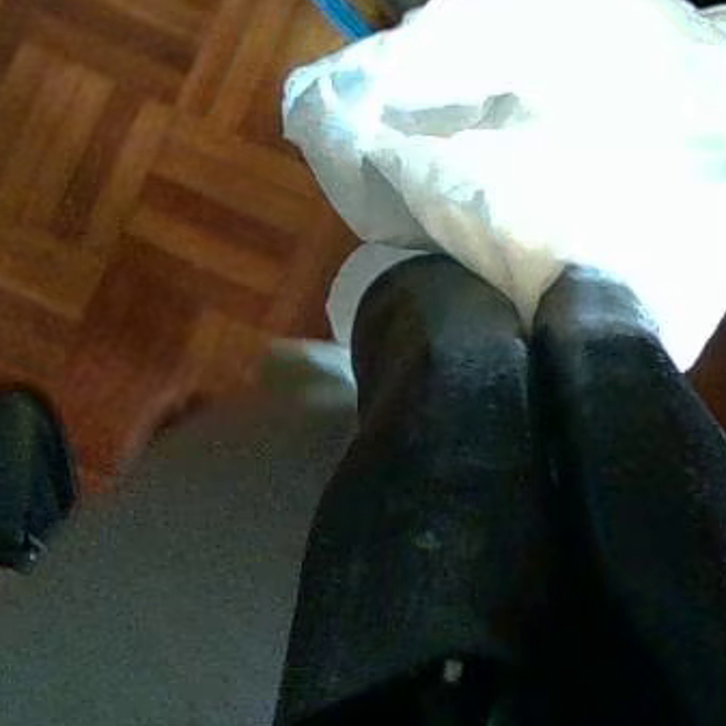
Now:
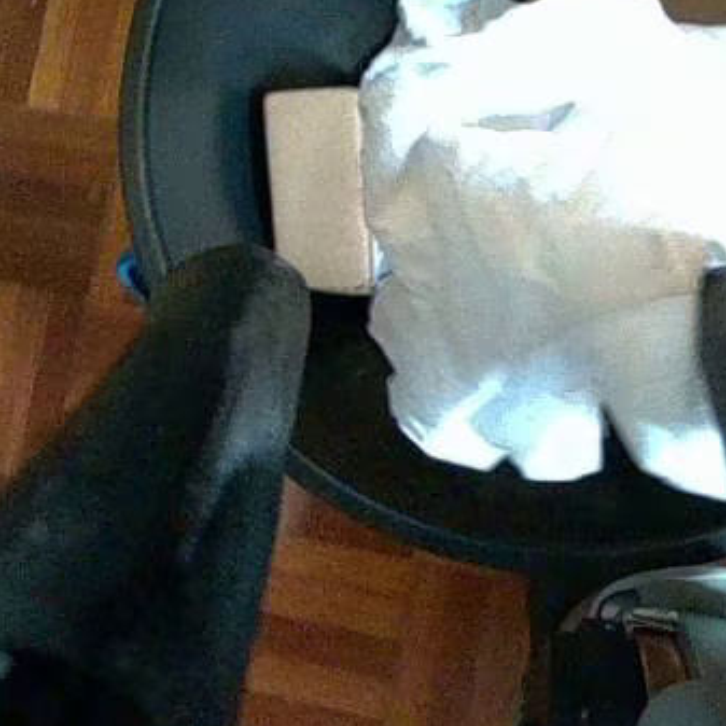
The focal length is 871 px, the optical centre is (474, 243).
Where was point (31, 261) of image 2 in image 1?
out of view
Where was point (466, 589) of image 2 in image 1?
hidden
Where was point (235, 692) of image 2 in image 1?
on the gripper
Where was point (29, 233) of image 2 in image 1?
out of view
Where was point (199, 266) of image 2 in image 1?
on the gripper
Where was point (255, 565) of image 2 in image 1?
on the gripper
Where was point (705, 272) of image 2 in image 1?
on the gripper
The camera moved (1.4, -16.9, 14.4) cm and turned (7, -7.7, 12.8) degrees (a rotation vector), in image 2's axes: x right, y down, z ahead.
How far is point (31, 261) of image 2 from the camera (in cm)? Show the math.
Match in image 1: out of view, so can't triangulate
Estimated depth ≈ 59.9 cm
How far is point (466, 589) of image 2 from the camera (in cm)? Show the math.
Match in image 1: hidden, so can't triangulate
Estimated depth ≈ 54.5 cm
